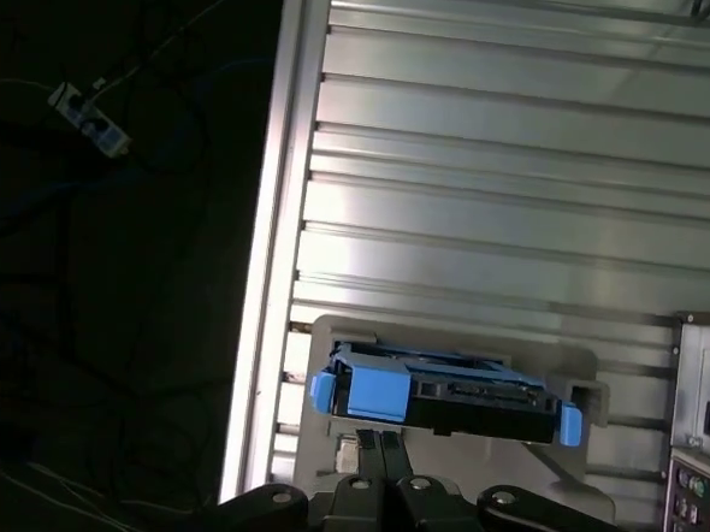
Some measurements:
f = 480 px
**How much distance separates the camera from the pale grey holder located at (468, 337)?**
The depth is 36.6 cm.

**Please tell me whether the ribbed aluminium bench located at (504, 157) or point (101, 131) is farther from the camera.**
Point (101, 131), it's more distant.

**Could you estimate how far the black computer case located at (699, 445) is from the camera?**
Somewhere near 34.1 cm.

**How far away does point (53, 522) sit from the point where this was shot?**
Roughly 117.7 cm from the viewpoint.

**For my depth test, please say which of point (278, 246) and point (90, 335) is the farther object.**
I'd go with point (90, 335).

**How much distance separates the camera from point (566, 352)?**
I'd say 36.3 cm.

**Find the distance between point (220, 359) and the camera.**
118.4 cm, roughly.

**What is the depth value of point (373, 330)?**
I'd estimate 36.6 cm.

